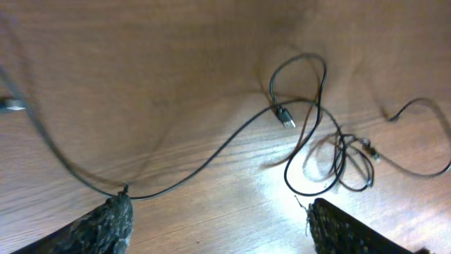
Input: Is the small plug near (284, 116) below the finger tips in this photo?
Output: No
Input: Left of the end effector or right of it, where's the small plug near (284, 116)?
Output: Right
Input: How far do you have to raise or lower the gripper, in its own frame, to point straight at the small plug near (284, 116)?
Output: Down by 43mm
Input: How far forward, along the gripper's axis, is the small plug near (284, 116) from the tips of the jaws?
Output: 198mm
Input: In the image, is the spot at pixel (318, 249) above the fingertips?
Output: No
